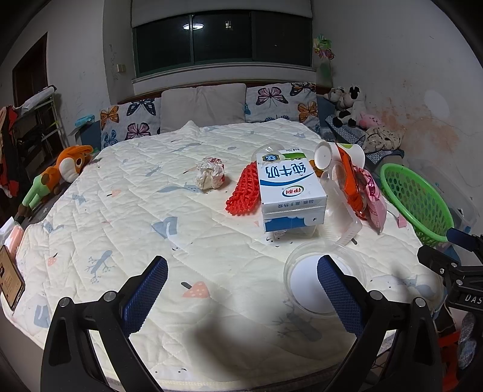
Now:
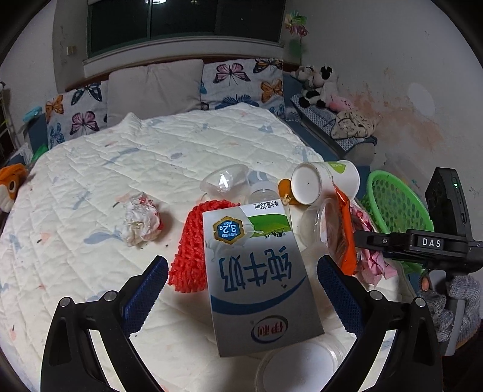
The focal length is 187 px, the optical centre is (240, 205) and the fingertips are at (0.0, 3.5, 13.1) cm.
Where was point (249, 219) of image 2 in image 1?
[283, 154]
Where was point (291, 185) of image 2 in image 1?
[314, 160]
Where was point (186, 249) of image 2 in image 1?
[242, 184]
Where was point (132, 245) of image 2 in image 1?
[201, 187]
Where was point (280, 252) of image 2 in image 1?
[299, 164]
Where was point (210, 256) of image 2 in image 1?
[260, 166]
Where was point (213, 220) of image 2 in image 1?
[263, 155]
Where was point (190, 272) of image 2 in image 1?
[243, 199]
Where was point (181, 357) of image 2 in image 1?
[225, 256]
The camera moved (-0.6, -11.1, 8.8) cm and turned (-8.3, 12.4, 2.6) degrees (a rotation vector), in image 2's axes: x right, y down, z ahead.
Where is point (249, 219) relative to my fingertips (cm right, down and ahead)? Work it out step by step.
Same point in image 1: (283, 154)
Lens distortion: small
Corrected for the turn = (283, 154) rotated by (8.3, -12.4, -2.6) degrees = (240, 124)
Disparity in y = 124 - 219 = -95 px
Pixels from centre = 124 - 205 = -81 px
Depth = (focal length · move down - pixels from centre · move ahead) / disparity = (187 · (-11.1) - (-81) · 8.8) / (-95) = (-2075.7 - (-712.8)) / (-95) = -1362.9 / (-95) = 14.3 cm
Right of the camera = (x - centre x) · depth / focal length = (249 - 240) · 14.3 / 187 = 0.7 cm
Down from the camera = (y - centre y) · depth / focal length = (219 - 205) · 14.3 / 187 = 1.1 cm
Offset = (right, down, depth) - fingertips = (0.7, 1.1, 14.3) - (0.0, 3.5, 13.1) = (0.7, -2.4, 1.2) cm
Is that point where the fingertips would close? no
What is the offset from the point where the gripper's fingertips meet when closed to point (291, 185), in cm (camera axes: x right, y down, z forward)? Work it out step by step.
Same point in image 1: (314, 160)
Lens distortion: too large to triangulate
Estimated depth ≈ 24.2 cm
Right of the camera = (x - centre x) · depth / focal length = (291 - 240) · 24.2 / 187 = 6.6 cm
Down from the camera = (y - centre y) · depth / focal length = (185 - 205) · 24.2 / 187 = -2.6 cm
Offset = (right, down, depth) - fingertips = (6.6, -2.6, 24.2) - (0.0, 3.5, 13.1) = (6.6, -6.1, 11.1) cm
Is that point where the fingertips would close? no
